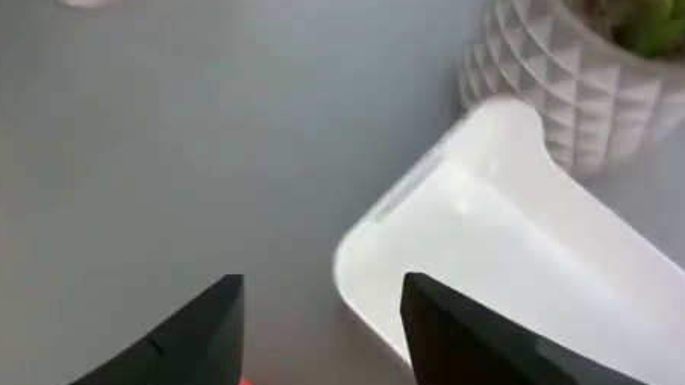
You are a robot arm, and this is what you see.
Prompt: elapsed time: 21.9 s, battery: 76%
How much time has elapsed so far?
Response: 21.9 seconds

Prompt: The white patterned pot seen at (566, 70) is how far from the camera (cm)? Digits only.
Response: 26.1

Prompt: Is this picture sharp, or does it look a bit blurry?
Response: It looks somewhat blurry, with soft edges throughout.

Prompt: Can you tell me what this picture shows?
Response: A dark two-fingered gripper is over a grey surface with a white, shallow tray-like object and a textured white pot holding something green.

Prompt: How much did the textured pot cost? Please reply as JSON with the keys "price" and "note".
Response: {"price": null, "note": "The price can't be told from the photo."}

